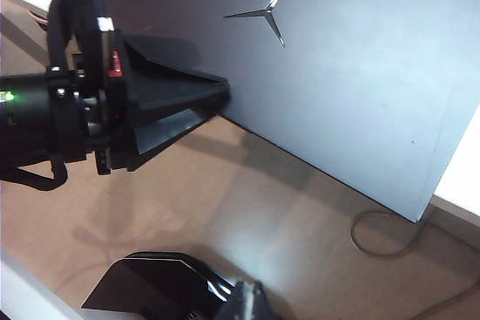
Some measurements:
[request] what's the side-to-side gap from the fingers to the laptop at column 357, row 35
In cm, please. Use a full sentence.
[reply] The left/right displacement of the laptop at column 357, row 35 relative to the tool tip is 6.3 centimeters to the right.
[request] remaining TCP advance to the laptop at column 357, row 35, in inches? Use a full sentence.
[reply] Measured along the approach axis, the fingertips are short of the laptop at column 357, row 35 by 9.8 inches.
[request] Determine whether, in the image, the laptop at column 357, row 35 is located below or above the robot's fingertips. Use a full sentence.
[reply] The laptop at column 357, row 35 appears above the robot's fingertips in the image.
